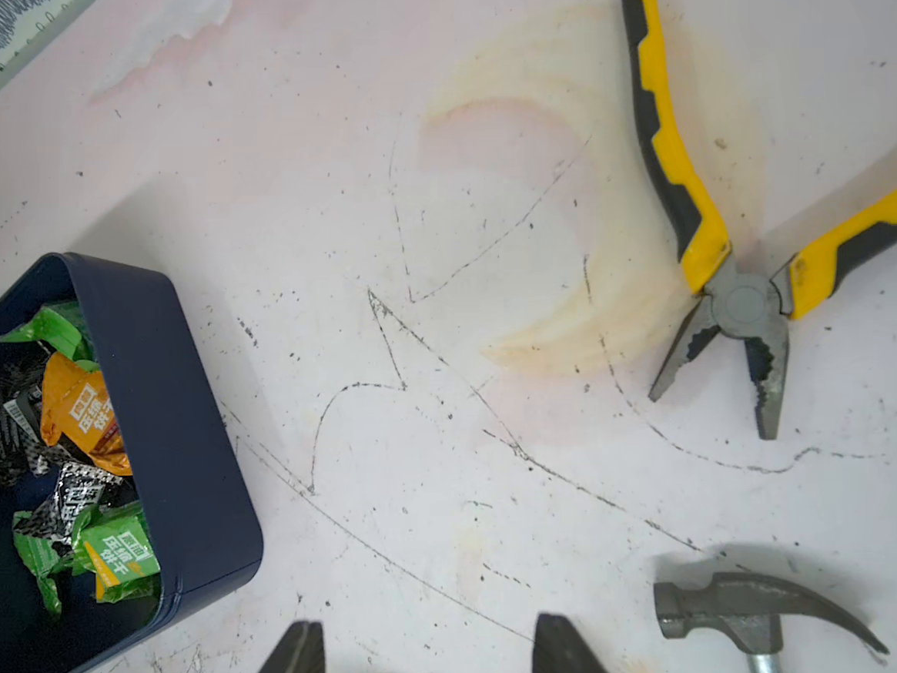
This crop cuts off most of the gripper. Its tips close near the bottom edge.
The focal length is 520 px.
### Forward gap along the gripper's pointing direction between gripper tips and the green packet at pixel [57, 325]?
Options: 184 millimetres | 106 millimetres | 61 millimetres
184 millimetres

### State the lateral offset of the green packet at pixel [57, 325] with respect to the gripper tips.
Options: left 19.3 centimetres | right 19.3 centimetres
left 19.3 centimetres

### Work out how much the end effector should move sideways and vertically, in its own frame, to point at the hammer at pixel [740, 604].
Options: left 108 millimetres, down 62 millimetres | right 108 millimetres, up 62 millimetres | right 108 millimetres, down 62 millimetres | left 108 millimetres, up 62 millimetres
right 108 millimetres, down 62 millimetres

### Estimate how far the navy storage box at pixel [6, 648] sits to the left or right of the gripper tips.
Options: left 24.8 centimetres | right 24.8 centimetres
left 24.8 centimetres

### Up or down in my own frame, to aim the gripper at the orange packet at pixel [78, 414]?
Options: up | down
down

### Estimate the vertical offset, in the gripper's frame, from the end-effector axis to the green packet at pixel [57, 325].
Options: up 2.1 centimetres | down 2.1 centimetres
down 2.1 centimetres

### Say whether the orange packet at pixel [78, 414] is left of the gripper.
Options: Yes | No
Yes

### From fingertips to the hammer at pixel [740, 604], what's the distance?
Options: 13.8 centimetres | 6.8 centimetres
13.8 centimetres

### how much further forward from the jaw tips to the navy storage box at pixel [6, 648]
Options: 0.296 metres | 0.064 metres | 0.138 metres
0.138 metres

